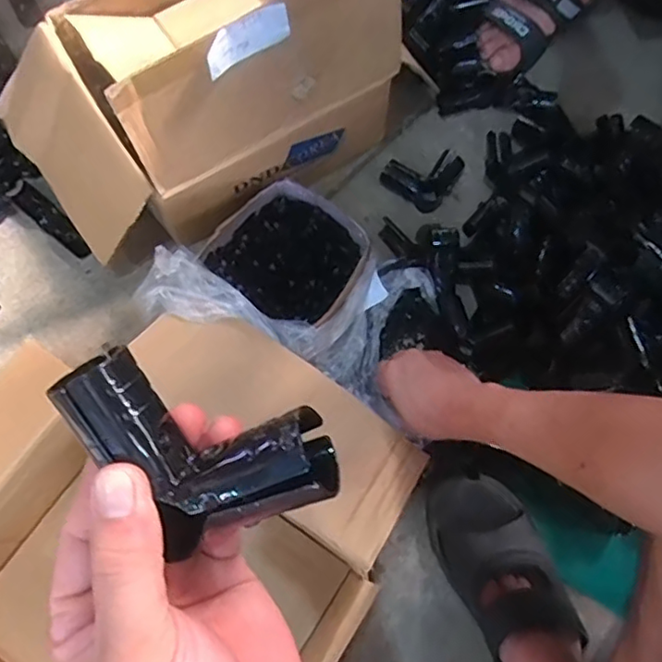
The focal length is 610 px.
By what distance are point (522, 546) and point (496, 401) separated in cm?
20.0

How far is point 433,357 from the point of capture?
0.604 m

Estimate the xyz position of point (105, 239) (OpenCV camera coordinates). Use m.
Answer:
(-0.262, -0.106, 0.705)

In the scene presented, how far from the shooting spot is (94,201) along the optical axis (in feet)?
2.306

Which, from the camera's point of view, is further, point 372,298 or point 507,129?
point 507,129

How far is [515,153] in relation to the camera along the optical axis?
795 mm

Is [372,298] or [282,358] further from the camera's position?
[372,298]

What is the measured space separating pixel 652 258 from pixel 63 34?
0.735 m

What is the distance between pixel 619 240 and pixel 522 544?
33.4cm

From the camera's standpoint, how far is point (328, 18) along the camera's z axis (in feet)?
1.991

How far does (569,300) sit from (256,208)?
0.364 meters

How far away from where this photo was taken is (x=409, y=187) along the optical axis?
0.774 metres

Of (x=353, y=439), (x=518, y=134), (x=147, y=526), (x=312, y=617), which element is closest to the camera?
(x=147, y=526)

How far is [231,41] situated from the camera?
563 mm

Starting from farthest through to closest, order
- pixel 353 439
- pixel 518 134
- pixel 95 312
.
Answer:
pixel 518 134 > pixel 95 312 > pixel 353 439

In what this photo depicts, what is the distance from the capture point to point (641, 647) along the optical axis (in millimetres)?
455

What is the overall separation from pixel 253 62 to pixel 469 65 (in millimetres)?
382

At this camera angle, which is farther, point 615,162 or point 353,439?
point 615,162

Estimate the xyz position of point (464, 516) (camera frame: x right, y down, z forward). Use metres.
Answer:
(0.139, 0.193, 0.630)

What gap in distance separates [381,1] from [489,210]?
0.915 ft

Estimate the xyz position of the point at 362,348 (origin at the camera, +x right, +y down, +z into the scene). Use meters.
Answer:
(0.036, 0.019, 0.684)

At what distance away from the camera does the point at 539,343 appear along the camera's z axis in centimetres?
65.2

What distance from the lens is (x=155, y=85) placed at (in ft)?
1.810
